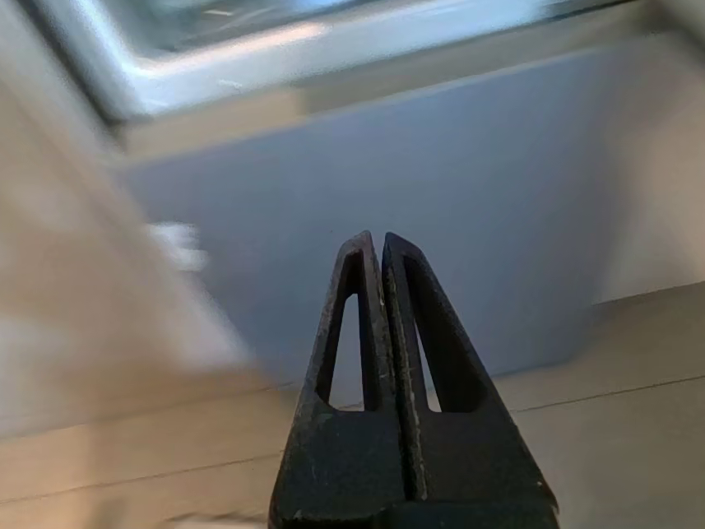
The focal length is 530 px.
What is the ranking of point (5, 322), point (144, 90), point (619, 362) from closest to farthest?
1. point (144, 90)
2. point (5, 322)
3. point (619, 362)

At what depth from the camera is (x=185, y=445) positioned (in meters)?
1.21

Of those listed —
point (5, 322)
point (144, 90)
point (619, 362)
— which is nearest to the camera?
point (144, 90)

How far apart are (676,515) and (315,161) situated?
930mm

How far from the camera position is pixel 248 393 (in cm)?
119.5

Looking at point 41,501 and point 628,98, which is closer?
point 628,98

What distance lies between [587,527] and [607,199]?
63.1cm

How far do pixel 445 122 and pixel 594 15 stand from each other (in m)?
0.18

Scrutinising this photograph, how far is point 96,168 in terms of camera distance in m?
0.64

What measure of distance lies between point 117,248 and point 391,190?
1.349 feet

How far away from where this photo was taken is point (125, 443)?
1.25 m

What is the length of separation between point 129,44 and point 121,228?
282mm

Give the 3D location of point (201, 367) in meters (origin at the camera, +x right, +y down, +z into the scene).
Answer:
(-0.306, 0.207, 1.057)

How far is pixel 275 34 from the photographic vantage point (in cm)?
54.5

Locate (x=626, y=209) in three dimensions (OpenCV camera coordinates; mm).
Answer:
(381, -77, 747)

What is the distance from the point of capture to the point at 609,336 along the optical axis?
1192 millimetres

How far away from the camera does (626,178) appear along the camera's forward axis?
69.8 centimetres

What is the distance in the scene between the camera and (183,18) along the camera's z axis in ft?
1.78

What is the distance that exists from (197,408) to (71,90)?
865 millimetres

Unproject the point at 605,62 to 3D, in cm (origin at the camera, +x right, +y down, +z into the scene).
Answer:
(25.8, -20.7, 54.7)

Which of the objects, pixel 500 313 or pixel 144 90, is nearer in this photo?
pixel 144 90

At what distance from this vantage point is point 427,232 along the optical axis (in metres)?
0.71
